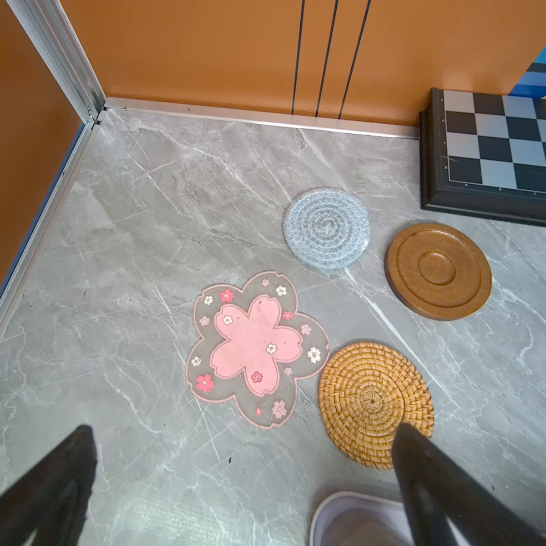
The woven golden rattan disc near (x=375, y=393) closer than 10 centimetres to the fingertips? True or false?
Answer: False.
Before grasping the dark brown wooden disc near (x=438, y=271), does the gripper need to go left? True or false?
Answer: False.
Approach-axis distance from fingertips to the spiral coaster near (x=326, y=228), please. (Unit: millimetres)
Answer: Close to 294 millimetres.
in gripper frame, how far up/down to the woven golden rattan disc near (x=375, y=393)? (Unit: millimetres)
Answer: You'd move 152 millimetres down.
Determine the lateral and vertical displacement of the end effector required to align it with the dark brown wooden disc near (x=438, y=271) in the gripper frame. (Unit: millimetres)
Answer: Shift 225 millimetres right and 72 millimetres down.
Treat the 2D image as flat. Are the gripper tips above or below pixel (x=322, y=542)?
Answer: The gripper tips appear above pixel (x=322, y=542) in the 2D image.
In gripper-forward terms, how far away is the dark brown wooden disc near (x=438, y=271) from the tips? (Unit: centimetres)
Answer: 24.5 centimetres ahead.
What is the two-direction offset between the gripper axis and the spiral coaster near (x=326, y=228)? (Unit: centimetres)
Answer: The alignment correction needed for the spiral coaster near (x=326, y=228) in the gripper's own frame is 10.5 centimetres right and 4.0 centimetres down.
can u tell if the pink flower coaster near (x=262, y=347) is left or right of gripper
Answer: I'd say right.
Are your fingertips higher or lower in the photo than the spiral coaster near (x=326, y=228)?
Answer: The fingertips are lower in the photo.
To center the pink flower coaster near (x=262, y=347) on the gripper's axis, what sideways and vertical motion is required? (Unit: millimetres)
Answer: Move the gripper 23 millimetres right and 132 millimetres down.
